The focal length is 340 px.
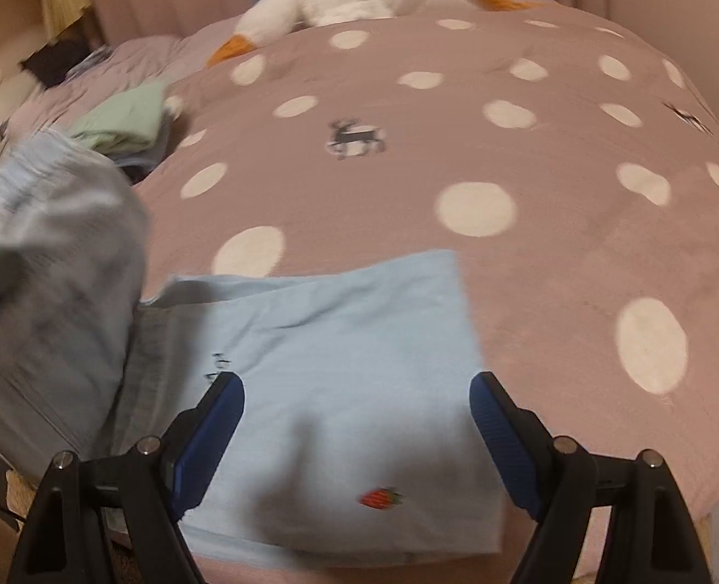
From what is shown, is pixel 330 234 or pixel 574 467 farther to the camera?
pixel 330 234

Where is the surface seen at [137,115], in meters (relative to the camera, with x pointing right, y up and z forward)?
(-0.353, 0.278, 0.390)

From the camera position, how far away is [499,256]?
0.758 ft

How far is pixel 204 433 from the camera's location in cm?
7.8

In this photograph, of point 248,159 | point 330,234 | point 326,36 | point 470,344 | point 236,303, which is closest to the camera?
point 470,344

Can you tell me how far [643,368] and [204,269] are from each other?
1.172 ft

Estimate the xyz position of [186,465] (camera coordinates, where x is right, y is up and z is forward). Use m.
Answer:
(-0.042, -0.042, 0.066)

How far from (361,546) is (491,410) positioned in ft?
0.371

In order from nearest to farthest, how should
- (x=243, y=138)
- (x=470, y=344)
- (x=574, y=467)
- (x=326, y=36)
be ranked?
(x=574, y=467) → (x=470, y=344) → (x=243, y=138) → (x=326, y=36)

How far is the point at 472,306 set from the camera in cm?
21.2

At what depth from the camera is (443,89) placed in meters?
0.414

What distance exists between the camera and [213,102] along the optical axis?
1.747ft

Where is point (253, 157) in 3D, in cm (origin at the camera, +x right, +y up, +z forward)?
(-13.7, 17.2, 39.2)

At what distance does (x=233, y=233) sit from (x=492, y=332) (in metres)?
0.246

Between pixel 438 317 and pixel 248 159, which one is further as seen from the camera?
pixel 248 159

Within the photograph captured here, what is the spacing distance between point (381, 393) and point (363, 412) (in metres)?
0.015

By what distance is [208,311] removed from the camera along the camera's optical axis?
239mm

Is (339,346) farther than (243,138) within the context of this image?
No

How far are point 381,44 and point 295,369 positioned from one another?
0.558 metres

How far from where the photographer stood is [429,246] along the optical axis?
0.819 feet

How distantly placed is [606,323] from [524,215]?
0.113 m

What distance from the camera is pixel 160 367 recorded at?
8.42 inches

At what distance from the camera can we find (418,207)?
0.908 ft
